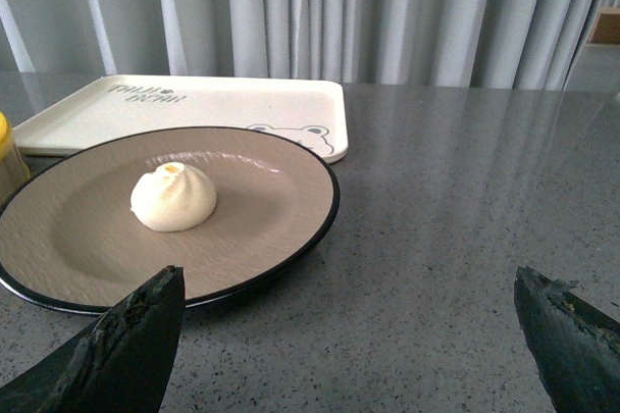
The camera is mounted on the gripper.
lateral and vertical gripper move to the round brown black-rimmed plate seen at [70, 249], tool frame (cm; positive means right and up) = [-15.9, -9.2]
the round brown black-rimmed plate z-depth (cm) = 25.5
